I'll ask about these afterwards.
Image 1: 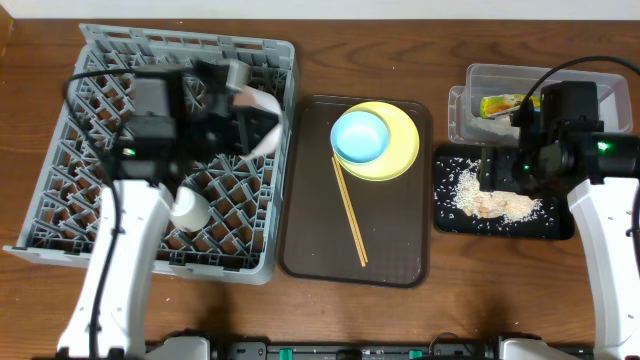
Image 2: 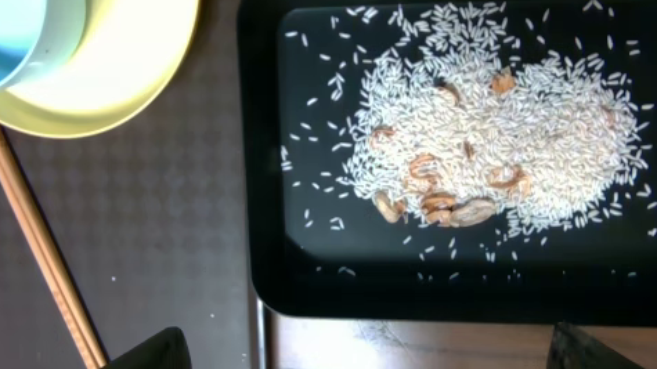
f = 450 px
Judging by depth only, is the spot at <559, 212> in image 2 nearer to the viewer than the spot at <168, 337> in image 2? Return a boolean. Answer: False
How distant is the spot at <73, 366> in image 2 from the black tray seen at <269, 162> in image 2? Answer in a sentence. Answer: In the real scene, the black tray seen at <269, 162> in image 2 and the spot at <73, 366> in image 2 are separated by 21.7 centimeters, point to point.
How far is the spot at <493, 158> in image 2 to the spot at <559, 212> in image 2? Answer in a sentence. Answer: distance from the spot at <493, 158> in image 2 to the spot at <559, 212> in image 2 is roughly 5.2 centimeters
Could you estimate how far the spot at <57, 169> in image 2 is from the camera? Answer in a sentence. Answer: The photo places the spot at <57, 169> in image 2 at a depth of 31.2 centimeters.
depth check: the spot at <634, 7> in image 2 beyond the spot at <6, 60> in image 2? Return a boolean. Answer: False
